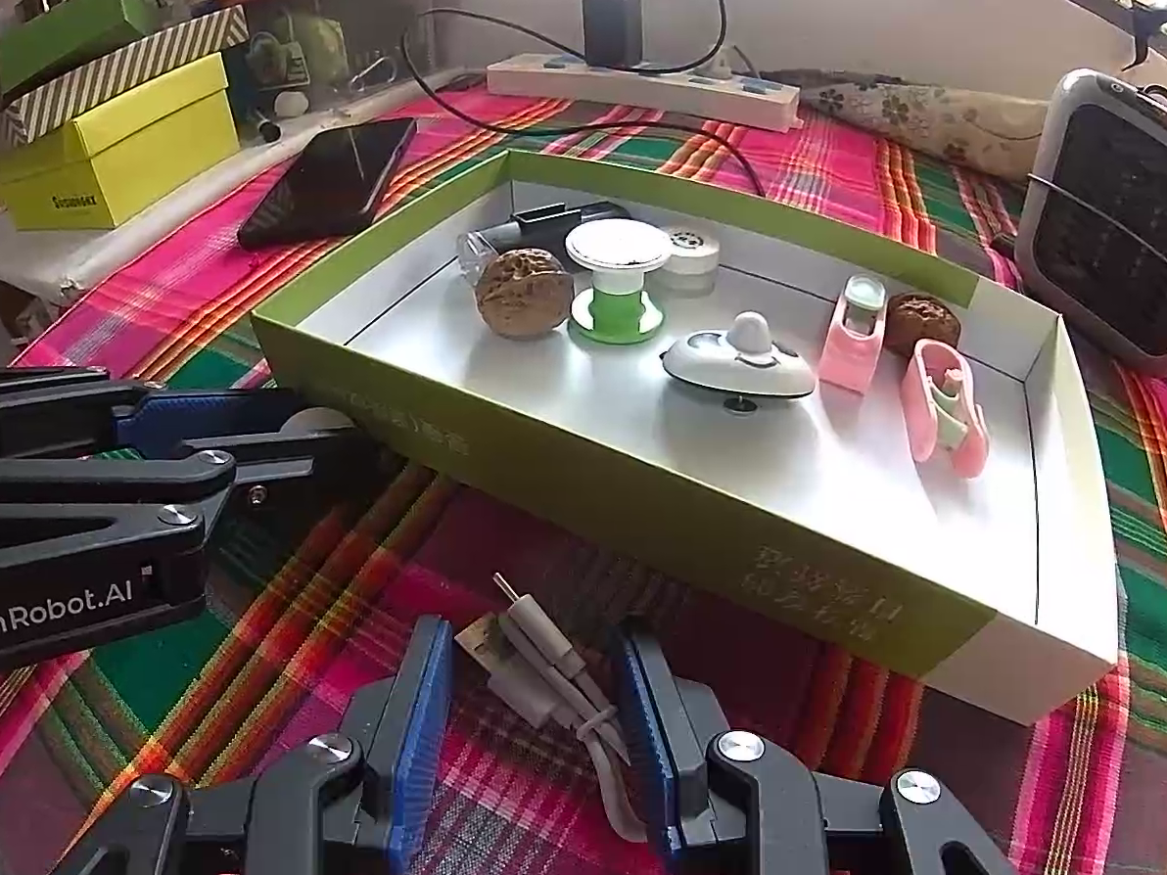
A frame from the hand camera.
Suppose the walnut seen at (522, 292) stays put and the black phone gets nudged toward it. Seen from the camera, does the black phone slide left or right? right
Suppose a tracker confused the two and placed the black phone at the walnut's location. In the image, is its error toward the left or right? right
